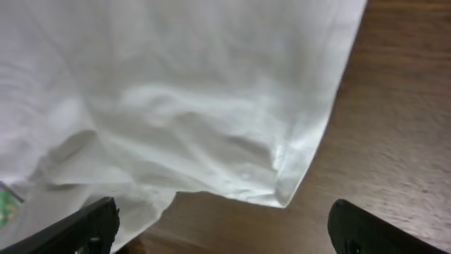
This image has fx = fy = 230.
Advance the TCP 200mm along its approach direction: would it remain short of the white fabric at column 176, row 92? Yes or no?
No.
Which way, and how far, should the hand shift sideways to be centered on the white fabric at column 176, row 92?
Just about 3.0cm to the left.
